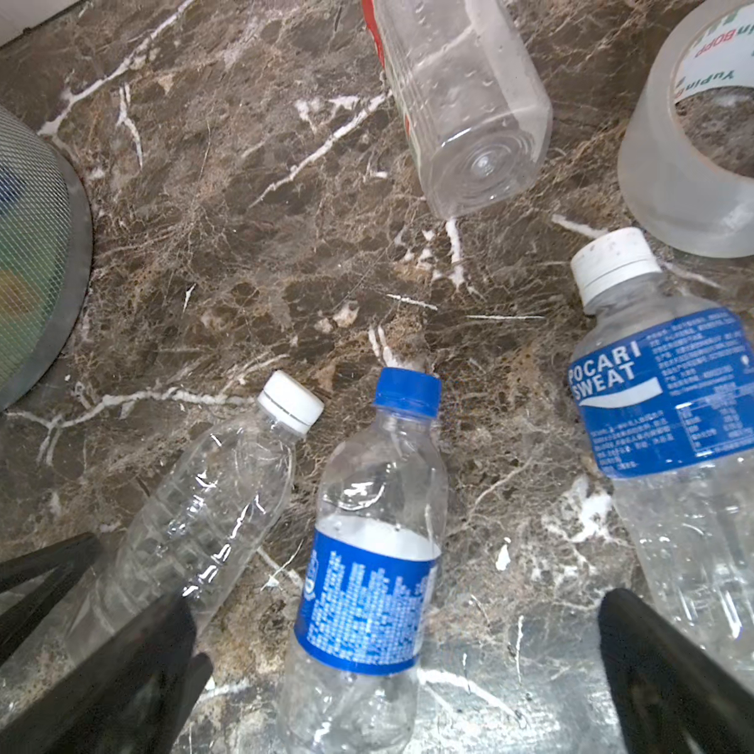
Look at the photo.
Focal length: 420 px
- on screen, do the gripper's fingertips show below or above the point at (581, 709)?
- above
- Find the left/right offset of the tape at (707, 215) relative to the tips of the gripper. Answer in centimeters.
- right by 13.5 cm
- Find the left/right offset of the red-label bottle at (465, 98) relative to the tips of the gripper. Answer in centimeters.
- right by 3.3 cm
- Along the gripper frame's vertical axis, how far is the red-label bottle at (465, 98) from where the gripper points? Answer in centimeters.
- up by 10.5 cm
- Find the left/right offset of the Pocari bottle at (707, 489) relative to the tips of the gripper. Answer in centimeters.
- right by 10.6 cm
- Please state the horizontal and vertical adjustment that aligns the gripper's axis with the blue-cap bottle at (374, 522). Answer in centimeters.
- left by 0.6 cm; down by 3.8 cm
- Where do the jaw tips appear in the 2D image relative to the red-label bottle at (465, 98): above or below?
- below
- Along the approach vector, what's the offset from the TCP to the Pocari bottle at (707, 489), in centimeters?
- 4.6 cm
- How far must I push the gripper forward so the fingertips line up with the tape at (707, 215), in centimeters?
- 12.5 cm
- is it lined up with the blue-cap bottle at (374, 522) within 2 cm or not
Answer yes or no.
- no
